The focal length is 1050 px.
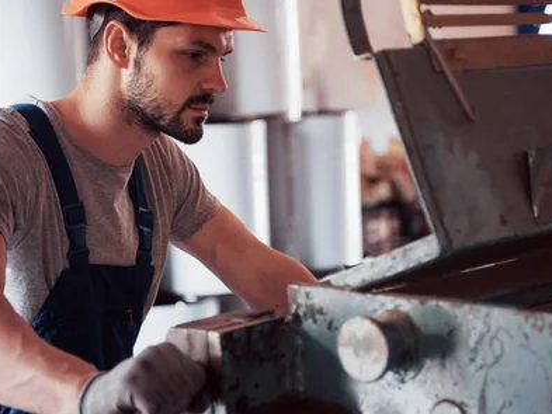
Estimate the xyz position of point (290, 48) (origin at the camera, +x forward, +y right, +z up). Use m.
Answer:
(3.04, 0.04, 0.46)

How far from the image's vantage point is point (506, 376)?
40.3 inches

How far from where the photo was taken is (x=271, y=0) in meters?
2.97

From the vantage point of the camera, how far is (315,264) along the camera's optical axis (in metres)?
3.14

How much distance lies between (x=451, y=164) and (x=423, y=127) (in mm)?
51

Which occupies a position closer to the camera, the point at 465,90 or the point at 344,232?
the point at 465,90

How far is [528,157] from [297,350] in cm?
34

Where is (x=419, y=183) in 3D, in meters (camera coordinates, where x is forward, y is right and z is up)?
(1.10, 0.15, 0.02)

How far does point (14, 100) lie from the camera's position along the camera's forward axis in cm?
264

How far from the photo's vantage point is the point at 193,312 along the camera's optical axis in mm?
2769

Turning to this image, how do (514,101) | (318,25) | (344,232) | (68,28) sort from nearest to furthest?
(514,101)
(68,28)
(344,232)
(318,25)

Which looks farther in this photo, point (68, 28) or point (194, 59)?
point (68, 28)

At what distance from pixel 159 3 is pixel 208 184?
1190 millimetres

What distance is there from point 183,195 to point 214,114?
1.08 metres

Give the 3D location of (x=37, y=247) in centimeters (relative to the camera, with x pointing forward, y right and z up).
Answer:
(160, -36, -6)

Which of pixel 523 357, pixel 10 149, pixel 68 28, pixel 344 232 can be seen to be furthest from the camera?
pixel 344 232

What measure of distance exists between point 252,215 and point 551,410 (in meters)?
1.88

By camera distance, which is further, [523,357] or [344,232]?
[344,232]

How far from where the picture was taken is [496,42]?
49.0 inches

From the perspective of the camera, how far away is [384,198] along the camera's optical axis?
18.1 feet

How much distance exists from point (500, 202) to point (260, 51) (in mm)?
1882

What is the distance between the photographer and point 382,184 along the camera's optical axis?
555cm

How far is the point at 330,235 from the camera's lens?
314 cm
